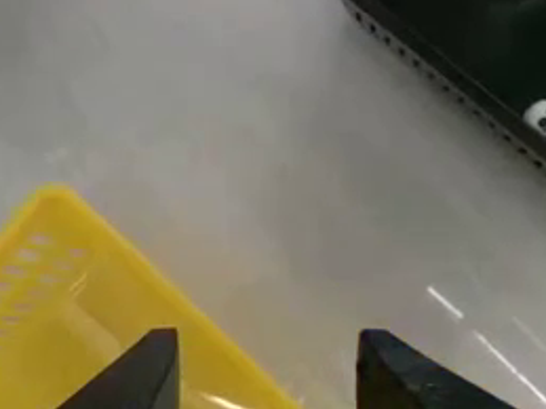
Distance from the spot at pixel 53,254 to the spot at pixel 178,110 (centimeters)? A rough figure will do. 8 centimeters.
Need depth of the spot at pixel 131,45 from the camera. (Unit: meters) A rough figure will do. 0.28 meters.
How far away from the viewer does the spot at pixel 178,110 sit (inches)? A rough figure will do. 11 inches.
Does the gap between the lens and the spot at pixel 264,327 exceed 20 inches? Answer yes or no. No.
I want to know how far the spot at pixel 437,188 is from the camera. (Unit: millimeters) 264 millimeters.
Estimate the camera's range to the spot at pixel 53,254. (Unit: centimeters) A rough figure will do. 24 centimeters.
